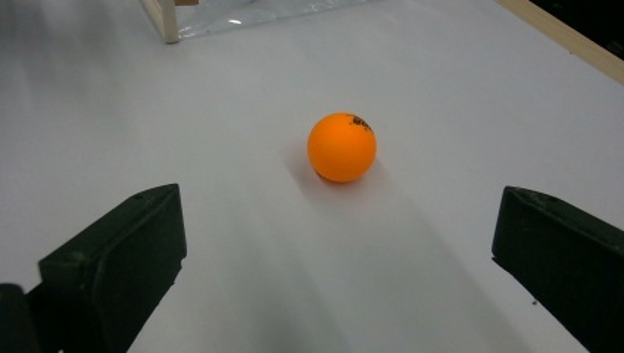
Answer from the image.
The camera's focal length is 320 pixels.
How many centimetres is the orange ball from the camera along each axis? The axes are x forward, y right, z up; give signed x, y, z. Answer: [17.2, 1.6, 1.9]
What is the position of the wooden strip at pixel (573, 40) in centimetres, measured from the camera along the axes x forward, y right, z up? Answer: [36.9, 30.4, 15.8]
